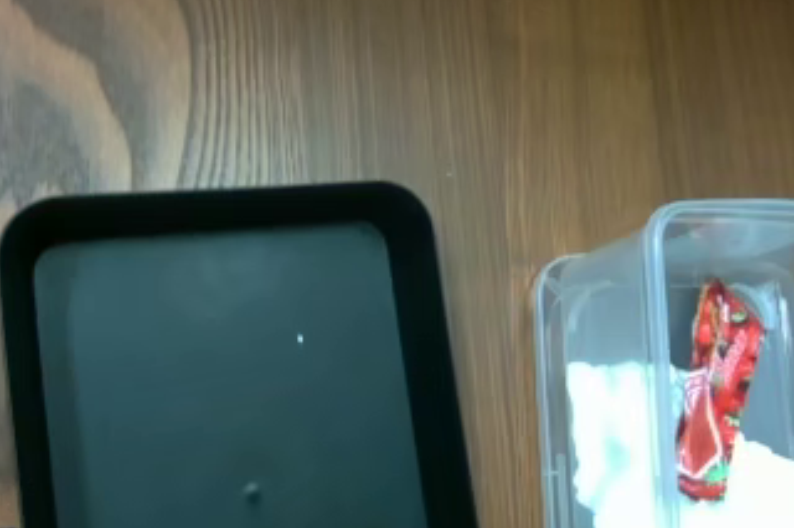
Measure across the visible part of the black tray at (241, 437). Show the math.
True span ≈ 19.7 cm
Opposite edges: (23, 491), (462, 445)
Span in the image = sqrt((462 - 23)^2 + (491 - 445)^2) = 441 px
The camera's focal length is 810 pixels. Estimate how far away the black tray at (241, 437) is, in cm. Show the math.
Distance from the camera = focal length * true span / span in the image = 810 * 19.7 / 441 = 36.2 cm
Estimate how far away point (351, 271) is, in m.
0.406
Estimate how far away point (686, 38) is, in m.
0.514
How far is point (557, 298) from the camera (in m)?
0.448
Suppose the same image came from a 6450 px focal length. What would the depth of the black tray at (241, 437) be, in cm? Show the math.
Distance from the camera = focal length * true span / span in the image = 6450 * 19.7 / 441 = 288.1 cm
